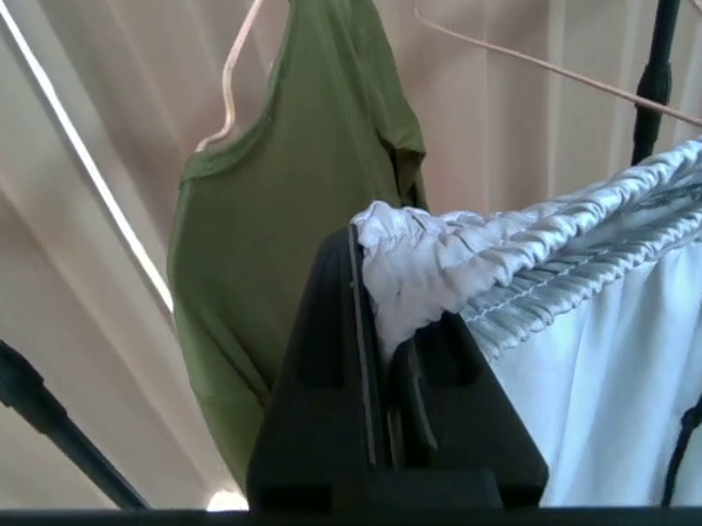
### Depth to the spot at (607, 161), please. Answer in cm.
~89.2 cm

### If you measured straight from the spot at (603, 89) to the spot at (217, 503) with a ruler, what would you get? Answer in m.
~1.034 m

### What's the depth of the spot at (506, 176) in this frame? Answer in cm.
~80.2 cm

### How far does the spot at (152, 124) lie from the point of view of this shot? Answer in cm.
~52.1 cm

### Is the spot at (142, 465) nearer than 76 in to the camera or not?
yes

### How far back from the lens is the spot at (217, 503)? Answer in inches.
~36.7 in

